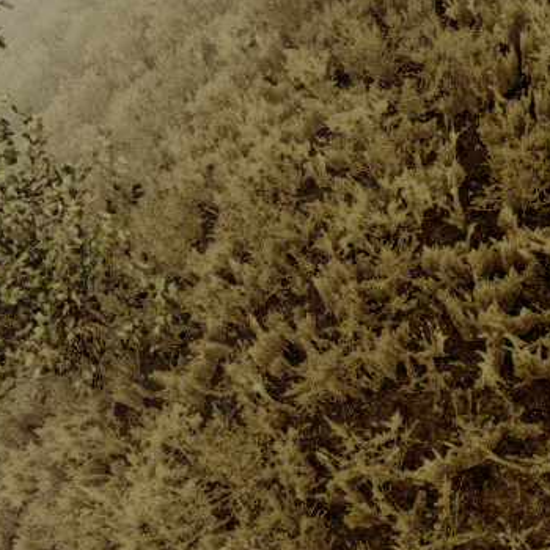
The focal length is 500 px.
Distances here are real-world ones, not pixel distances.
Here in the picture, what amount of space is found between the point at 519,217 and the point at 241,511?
265 centimetres

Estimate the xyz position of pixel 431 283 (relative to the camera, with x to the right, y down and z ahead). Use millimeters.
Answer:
(997, 62, 3366)

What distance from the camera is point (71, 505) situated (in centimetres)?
389

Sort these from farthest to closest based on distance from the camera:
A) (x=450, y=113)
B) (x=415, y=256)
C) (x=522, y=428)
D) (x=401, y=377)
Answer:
1. (x=450, y=113)
2. (x=415, y=256)
3. (x=401, y=377)
4. (x=522, y=428)

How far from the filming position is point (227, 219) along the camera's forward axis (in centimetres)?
448

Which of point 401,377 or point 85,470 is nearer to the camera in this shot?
point 401,377

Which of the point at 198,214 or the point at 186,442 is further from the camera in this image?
the point at 198,214

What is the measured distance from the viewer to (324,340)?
11.8ft

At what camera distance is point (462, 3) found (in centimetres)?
451

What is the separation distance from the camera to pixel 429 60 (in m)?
4.01

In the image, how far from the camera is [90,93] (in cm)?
706

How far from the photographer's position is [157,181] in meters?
5.59

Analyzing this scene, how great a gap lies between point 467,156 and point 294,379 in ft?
6.98

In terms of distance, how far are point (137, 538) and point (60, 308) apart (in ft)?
5.12

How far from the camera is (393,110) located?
459cm

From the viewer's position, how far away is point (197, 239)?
192 inches

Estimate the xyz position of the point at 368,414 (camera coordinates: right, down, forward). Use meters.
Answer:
(0.60, 0.92, 3.34)

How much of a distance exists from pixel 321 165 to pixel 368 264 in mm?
1147

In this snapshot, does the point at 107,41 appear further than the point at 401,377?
Yes

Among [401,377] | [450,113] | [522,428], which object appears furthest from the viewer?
[450,113]

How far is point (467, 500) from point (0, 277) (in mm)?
3163

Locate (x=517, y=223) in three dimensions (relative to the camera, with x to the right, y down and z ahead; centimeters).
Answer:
(159, -33, 352)

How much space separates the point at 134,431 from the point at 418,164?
2.90 meters
